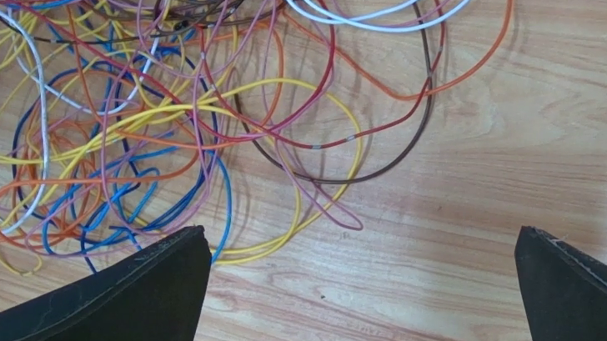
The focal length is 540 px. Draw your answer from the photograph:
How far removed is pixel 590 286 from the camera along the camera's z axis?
9.3 centimetres

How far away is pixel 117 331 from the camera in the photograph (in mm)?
99

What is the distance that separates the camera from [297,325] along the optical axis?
0.860ft

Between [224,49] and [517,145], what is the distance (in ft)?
0.499

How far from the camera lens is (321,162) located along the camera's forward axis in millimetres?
260

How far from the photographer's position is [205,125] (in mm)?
281

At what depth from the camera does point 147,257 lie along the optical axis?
0.122 m

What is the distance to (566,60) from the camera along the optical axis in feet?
0.712

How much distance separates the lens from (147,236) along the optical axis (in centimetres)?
29.8

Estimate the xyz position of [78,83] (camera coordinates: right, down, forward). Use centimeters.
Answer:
(-12.6, -4.9, 32.0)

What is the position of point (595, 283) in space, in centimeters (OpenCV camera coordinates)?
(5.4, 2.1, 9.3)

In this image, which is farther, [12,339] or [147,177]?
[147,177]

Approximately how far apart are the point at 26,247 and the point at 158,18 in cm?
15.8

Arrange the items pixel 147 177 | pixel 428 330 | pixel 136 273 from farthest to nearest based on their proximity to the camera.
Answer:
pixel 147 177 → pixel 428 330 → pixel 136 273

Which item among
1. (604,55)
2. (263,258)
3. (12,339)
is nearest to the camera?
(12,339)

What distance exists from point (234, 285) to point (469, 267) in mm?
118

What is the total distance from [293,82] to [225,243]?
91mm

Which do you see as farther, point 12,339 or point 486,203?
point 486,203

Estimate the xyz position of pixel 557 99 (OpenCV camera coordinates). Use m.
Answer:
(0.108, -0.030, 0.218)

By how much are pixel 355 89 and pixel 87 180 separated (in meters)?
0.132

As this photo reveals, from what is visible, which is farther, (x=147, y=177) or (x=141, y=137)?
(x=147, y=177)

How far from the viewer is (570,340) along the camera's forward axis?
4.05 inches

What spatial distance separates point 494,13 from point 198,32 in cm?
14.9
